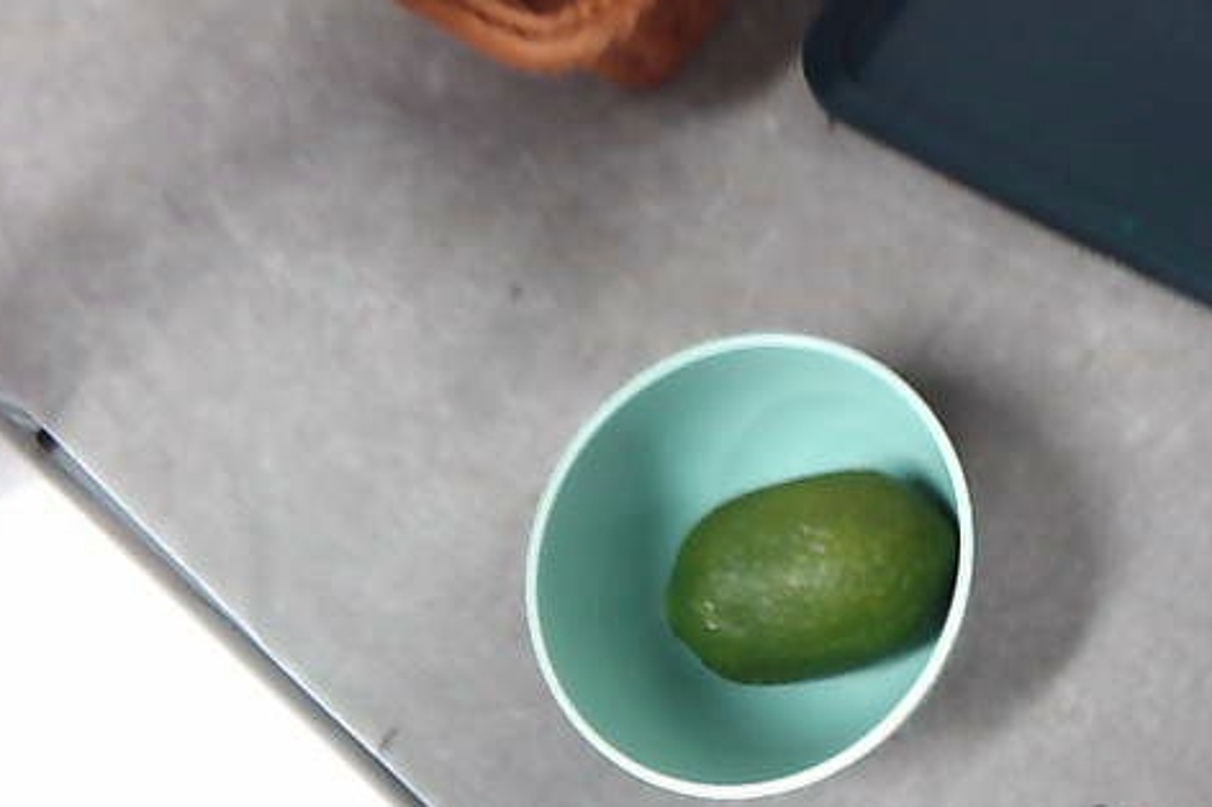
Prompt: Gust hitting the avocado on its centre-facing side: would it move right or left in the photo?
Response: Right

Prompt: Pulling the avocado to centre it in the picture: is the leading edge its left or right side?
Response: Left

